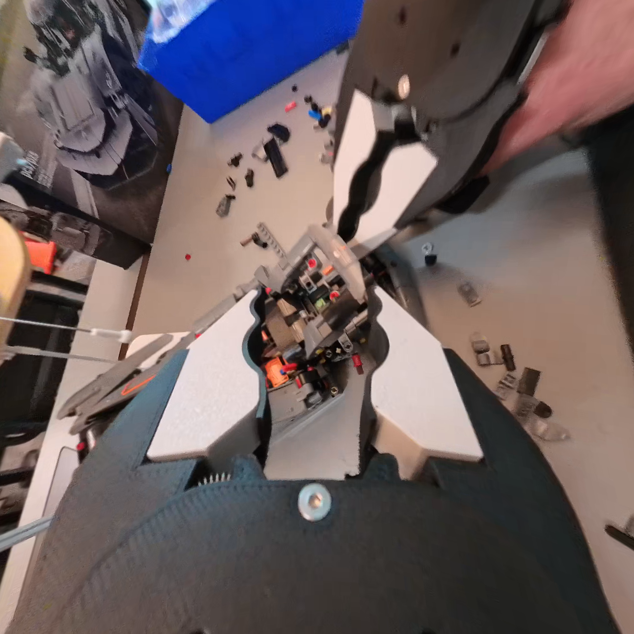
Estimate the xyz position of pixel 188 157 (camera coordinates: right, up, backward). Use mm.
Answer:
(-210, 260, -434)

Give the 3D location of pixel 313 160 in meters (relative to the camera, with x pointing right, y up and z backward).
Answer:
(-0.004, 0.174, -0.297)

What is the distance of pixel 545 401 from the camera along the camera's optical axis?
15.7 cm

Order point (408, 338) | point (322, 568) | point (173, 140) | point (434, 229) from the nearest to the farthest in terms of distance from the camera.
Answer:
1. point (322, 568)
2. point (408, 338)
3. point (434, 229)
4. point (173, 140)

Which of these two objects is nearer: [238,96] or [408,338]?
[408,338]

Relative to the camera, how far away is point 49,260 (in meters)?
2.605

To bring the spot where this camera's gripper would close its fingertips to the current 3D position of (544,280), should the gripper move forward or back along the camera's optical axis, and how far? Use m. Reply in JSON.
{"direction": "forward", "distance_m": 0.020}

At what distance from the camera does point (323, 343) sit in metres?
0.175

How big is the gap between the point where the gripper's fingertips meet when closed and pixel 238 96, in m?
0.396

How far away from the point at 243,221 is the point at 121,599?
1.101 ft

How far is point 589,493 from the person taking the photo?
140 mm

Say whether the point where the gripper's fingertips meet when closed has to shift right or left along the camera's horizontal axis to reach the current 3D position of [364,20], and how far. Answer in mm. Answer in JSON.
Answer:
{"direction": "right", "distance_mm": 22}

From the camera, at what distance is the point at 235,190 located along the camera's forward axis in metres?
0.352

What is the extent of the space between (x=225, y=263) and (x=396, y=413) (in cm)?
30.1

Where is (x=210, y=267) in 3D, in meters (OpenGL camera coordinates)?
(-0.135, 0.062, -0.336)

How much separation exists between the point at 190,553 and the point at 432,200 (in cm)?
15.3

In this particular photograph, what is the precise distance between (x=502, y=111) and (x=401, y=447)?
125 mm

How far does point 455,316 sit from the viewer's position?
19.1cm

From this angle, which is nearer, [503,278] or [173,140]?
[503,278]

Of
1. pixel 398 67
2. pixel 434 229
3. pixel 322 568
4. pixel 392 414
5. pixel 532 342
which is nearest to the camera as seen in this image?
pixel 322 568

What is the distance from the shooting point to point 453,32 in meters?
0.099

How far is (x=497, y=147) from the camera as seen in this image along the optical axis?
12.7 cm

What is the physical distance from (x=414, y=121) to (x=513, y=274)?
0.385 ft

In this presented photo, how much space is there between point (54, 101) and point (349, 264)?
1.434ft

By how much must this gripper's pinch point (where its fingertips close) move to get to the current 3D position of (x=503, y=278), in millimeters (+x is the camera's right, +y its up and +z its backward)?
(128, 11, -31)

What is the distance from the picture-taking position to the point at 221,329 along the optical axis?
10.1cm

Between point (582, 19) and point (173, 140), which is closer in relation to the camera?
point (582, 19)
